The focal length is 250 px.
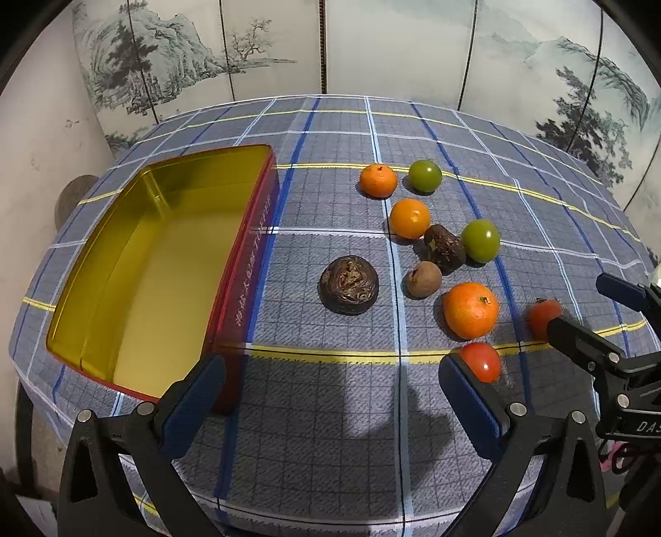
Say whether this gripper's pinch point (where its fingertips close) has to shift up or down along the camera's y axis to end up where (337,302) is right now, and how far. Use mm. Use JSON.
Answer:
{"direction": "up", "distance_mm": 20}

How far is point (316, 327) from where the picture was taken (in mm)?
169

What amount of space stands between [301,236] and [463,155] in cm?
29.1

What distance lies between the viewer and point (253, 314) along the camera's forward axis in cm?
17.5

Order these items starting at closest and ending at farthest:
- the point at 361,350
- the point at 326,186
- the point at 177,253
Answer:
the point at 361,350
the point at 177,253
the point at 326,186

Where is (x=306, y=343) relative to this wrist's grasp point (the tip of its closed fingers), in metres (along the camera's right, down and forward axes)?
(-0.016, 0.007, 0.033)

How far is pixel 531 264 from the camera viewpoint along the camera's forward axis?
0.198m

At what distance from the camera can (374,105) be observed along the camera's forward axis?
1.408ft

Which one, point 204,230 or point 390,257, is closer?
point 390,257

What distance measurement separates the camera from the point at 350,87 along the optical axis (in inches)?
27.61

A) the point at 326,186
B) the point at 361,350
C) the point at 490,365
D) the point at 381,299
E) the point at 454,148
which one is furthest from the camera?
the point at 454,148

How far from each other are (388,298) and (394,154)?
0.220 metres

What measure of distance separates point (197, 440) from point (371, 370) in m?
0.124

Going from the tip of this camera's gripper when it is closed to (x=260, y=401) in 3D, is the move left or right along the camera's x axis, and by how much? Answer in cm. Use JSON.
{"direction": "left", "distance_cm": 4.4}

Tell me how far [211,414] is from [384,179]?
0.242 m

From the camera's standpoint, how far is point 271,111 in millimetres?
415

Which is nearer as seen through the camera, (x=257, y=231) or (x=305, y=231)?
(x=257, y=231)

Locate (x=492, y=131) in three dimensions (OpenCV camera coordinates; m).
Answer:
(0.357, -0.327, 0.404)

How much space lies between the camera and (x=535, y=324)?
0.489 ft

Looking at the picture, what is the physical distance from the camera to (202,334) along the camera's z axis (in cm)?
16.4

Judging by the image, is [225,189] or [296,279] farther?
[225,189]

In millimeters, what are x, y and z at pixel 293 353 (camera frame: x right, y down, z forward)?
(-24, 48, 159)

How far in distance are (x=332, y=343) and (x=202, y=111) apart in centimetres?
64.0

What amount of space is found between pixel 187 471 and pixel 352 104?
0.596 metres

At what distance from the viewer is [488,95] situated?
1.961ft

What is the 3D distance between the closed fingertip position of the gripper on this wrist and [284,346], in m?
0.045

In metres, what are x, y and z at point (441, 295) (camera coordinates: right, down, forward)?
(0.084, 0.012, 0.181)
